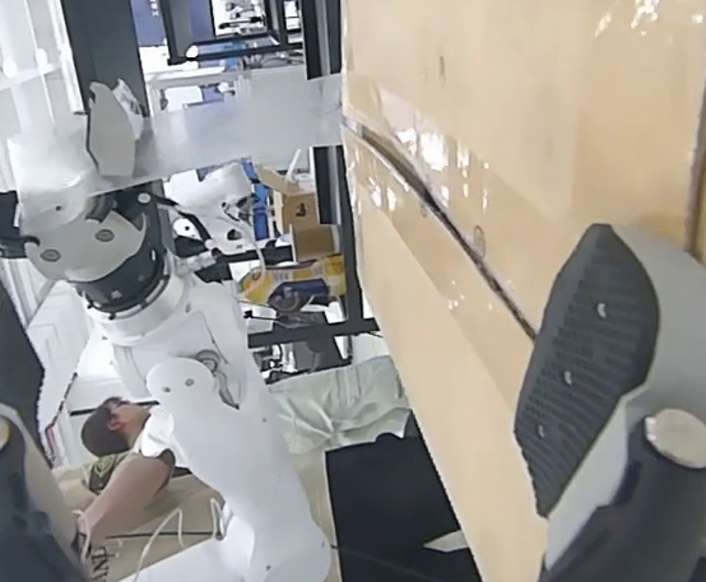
how far away is the box near [617, 46] from the camera in this shot
Give it in cm. Reply in plain English.
Its depth is about 10.9 cm.
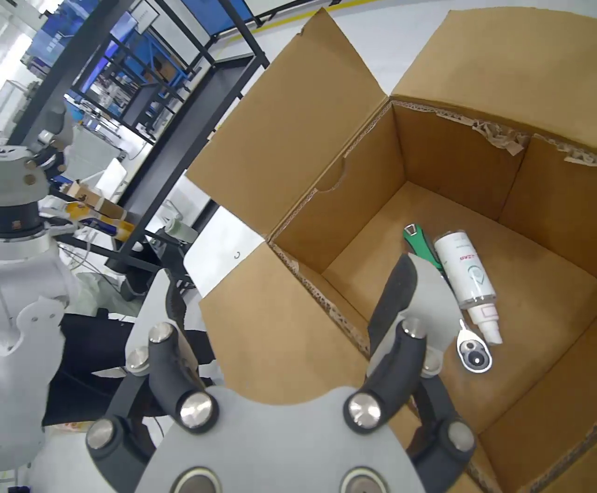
how far away is the point at [467, 117] from the camera in this shot
Give it in cm. Reply in plain English.
Its depth is about 21.3 cm.
